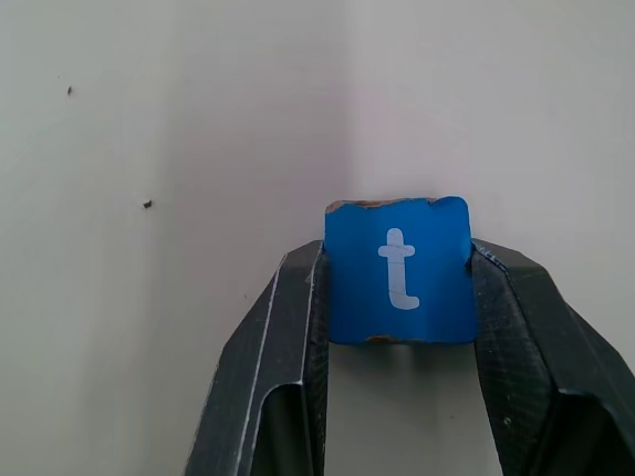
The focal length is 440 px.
I'd like to know how much farther the surface at (347, 63) is than the surface at (384, 211) from where the camera is. Tell me briefly.
=> My estimate is 1.2 in.
Please compute the straight-line distance between the surface at (384, 211) and the surface at (282, 400). Tell me briefly.
=> My estimate is 2.0 in.
How far into the scene is the surface at (440, 341), counting from the camera? Tell me briefly.
=> It's about 3.6 in away.
At what distance from the camera does the surface at (392, 300) appear? Tell me briefly.
=> Close to 3.7 in.
Now find how far the surface at (406, 399) is from the surface at (392, 300). Tell me briefly.
=> roughly 1.0 in
